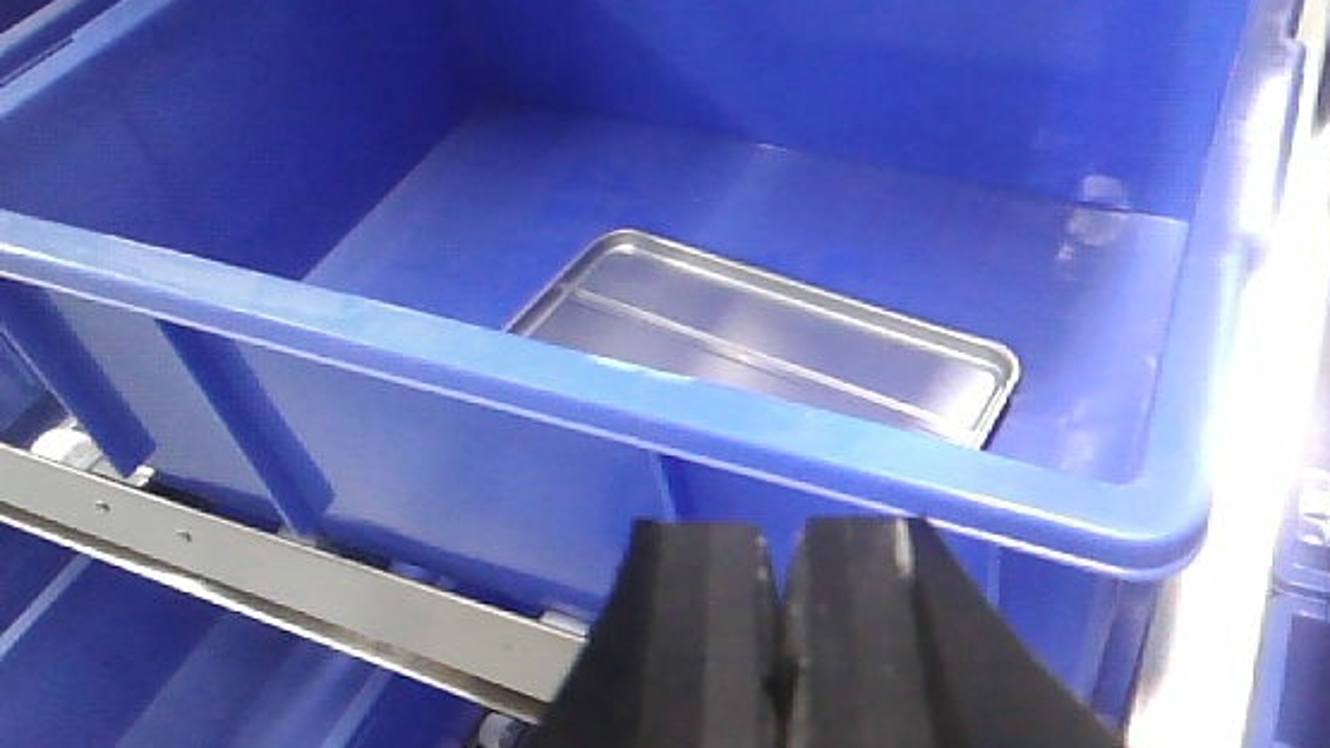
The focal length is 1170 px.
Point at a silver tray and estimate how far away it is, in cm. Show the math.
Pixel: (763, 339)
Edge pixels: (559, 278), (1010, 394)
Size in the image = sqrt((1010 - 559)^2 + (394 - 278)^2) = 466 px
True size: about 23.6 cm
Distance = focal length * true size / size in the image = 1170 * 23.6 / 466 = 59.3 cm
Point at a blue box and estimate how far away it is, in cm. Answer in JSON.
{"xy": [578, 401], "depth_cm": 32.1}
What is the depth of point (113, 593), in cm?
73.4
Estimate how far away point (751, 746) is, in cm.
8.3
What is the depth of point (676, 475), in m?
0.334
